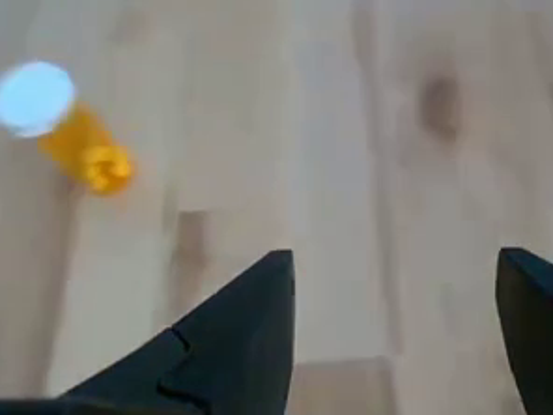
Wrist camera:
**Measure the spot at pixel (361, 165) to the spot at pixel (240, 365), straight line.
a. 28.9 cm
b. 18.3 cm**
b.

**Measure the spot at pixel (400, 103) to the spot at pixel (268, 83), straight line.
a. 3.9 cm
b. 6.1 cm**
b.

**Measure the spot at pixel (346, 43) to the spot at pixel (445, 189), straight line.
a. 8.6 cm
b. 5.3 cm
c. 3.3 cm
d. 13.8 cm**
a.

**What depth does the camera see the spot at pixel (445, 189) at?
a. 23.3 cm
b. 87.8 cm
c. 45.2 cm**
a.

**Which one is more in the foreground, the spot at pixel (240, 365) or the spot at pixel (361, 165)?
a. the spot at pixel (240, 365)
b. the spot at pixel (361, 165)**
a.

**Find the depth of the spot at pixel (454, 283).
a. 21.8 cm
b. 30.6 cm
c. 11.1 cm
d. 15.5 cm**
a.

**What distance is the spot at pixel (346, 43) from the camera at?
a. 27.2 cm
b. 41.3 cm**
a.

